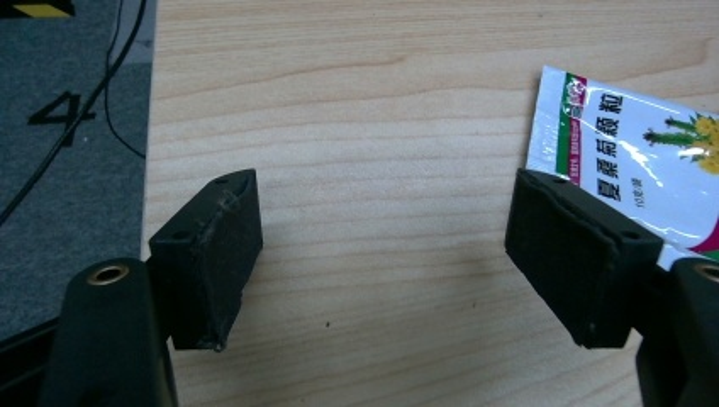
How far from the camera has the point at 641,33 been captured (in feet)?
0.510

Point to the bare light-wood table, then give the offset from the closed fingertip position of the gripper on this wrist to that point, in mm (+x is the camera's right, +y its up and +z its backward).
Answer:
(365, 128), offset (-3, 21, -18)

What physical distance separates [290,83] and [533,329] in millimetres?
111

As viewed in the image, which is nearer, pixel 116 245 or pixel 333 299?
pixel 333 299

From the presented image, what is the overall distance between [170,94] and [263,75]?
0.106ft

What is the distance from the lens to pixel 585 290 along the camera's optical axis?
7.0 cm

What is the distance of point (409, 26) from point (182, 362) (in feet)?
0.458

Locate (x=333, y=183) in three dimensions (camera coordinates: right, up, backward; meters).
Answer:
(-0.008, 0.006, -0.117)

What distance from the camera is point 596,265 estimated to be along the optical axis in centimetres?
6.8

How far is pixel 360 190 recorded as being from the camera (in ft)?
0.383

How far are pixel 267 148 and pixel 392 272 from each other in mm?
56

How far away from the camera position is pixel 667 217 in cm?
11.6

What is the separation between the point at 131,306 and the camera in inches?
2.27

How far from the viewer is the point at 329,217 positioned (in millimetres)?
112

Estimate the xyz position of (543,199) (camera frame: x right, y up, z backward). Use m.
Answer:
(0.041, 0.001, -0.082)

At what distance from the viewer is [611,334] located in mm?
70

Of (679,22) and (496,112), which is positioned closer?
(496,112)

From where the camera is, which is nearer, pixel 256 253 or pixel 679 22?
pixel 256 253
